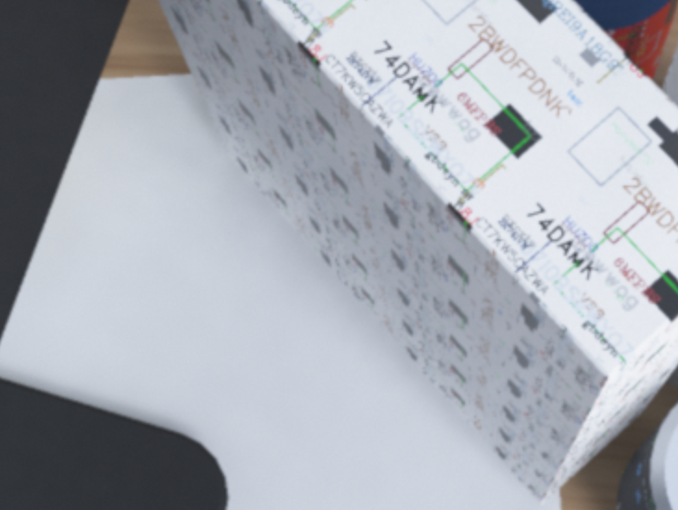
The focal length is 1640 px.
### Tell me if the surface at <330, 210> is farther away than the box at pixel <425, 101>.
Yes

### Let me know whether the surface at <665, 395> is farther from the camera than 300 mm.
Yes

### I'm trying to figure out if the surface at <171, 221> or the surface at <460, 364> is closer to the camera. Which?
The surface at <460, 364>

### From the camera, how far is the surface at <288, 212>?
637 mm

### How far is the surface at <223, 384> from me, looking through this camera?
650 mm

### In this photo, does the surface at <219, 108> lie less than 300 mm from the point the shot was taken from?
No

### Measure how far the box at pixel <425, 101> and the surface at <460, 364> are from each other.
183 mm

